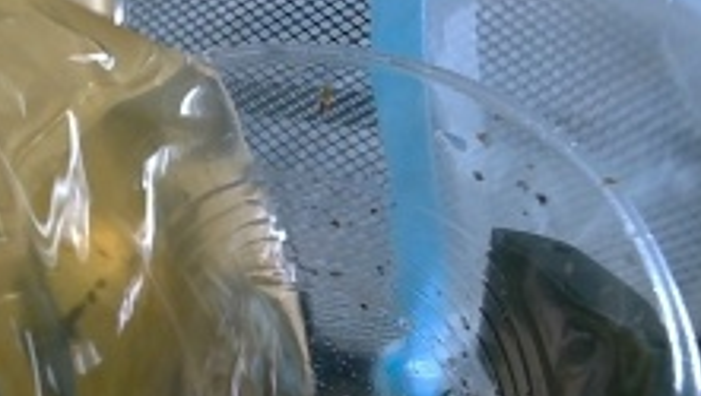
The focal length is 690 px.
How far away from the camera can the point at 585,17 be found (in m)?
0.182

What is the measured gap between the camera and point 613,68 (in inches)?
7.20

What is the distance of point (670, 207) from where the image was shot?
18.7cm

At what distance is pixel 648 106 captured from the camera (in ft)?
0.601

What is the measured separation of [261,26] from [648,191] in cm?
11.2

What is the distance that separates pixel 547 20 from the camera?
18.4 centimetres

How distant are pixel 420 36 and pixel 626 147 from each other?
5.9cm

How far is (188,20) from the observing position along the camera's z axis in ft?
0.667

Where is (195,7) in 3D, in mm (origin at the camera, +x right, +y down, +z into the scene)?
(-47, -57, 204)

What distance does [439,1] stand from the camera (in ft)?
0.612

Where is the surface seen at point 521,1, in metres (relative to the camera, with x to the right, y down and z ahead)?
(0.042, -0.049, 0.185)

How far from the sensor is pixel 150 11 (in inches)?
8.08

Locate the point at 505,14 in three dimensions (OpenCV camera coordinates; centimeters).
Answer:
(3.8, -4.7, 18.6)

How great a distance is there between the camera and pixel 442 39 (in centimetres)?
18.7
